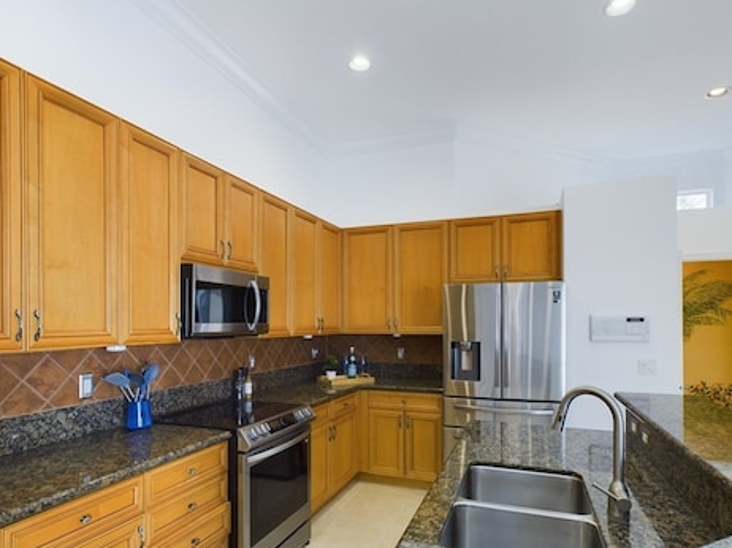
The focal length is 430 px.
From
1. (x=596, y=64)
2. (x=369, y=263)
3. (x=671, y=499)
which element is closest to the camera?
(x=671, y=499)

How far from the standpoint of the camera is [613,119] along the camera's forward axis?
13.0 feet

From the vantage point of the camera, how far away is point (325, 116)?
388 centimetres

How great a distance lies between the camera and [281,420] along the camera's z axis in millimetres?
2378

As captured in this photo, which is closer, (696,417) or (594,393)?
(594,393)

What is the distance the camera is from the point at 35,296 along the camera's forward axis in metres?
1.55

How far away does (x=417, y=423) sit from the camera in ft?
11.7

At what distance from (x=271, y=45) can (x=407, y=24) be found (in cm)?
89

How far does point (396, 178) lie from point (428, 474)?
9.10ft

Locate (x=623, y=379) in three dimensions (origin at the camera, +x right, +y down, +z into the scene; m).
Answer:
(1.95, 0.81, 3.21)

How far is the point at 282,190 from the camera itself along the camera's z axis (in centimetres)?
377

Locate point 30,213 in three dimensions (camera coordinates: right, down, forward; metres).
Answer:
(-1.22, -0.22, 1.55)

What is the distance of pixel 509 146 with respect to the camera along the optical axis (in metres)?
4.26

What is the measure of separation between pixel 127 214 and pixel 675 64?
3645 mm

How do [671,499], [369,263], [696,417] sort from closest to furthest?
1. [671,499]
2. [696,417]
3. [369,263]

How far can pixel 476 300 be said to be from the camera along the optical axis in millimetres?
3423

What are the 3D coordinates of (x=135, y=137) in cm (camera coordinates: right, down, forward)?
(-108, -63, 204)

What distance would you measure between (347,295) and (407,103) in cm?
175

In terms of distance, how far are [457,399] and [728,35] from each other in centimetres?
299

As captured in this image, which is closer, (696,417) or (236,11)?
(696,417)

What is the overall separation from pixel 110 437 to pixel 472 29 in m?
3.06

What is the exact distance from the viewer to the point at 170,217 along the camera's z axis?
2191mm

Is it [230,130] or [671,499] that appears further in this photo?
[230,130]
